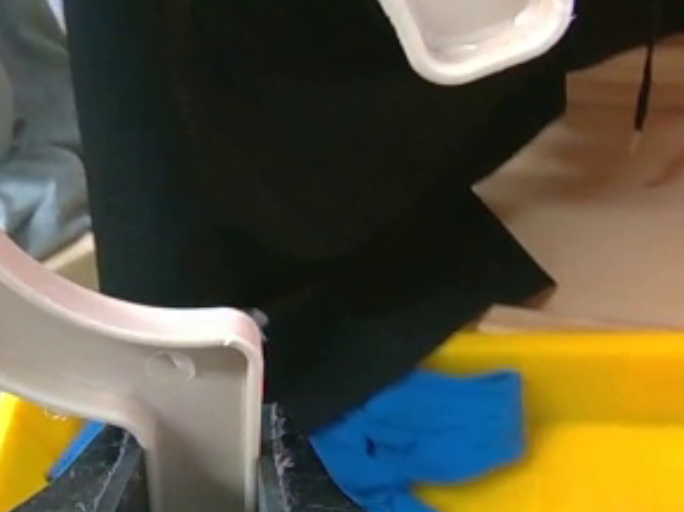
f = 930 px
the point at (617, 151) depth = 59 cm
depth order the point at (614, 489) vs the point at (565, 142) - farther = The point at (565, 142)
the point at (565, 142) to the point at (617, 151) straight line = 3 cm
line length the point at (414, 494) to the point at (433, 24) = 38 cm
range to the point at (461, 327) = 45 cm
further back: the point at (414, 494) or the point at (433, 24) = The point at (414, 494)
